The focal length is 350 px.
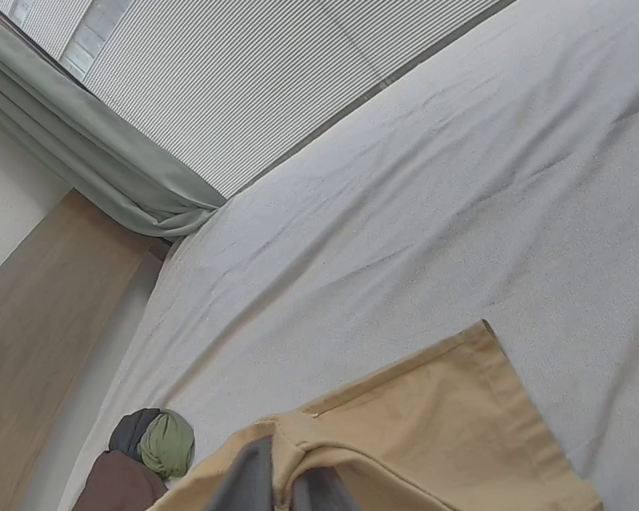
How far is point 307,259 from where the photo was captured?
2.075 feet

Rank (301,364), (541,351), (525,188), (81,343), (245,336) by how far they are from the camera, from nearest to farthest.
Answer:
(541,351) → (525,188) → (301,364) → (245,336) → (81,343)

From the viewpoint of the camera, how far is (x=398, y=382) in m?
0.346

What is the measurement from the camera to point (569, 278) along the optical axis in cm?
30.0

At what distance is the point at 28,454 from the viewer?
662mm

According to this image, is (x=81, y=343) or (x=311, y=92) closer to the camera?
(x=81, y=343)

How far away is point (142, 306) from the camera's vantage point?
1.242 metres

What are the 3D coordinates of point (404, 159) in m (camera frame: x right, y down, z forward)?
(0.158, -0.176, 0.635)

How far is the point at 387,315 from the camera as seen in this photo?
430 mm

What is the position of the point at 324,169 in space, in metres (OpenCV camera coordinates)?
(0.015, -0.213, 0.859)

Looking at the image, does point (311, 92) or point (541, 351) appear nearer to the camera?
point (541, 351)

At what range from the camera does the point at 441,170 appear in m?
0.539

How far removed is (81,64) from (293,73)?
2.570 feet

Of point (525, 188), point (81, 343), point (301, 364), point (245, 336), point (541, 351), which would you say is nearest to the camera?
point (541, 351)

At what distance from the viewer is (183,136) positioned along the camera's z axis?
120.4 cm

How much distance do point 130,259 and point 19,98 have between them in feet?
2.406

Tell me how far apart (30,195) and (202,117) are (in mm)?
708

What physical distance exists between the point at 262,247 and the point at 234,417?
0.414 m

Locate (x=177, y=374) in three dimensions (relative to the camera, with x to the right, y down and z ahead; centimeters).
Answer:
(-29.1, 24.8, 67.0)

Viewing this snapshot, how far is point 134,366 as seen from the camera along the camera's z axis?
862 mm

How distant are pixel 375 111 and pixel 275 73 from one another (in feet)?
1.318

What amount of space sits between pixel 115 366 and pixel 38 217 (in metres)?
0.607

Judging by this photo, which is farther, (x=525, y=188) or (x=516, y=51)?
(x=516, y=51)
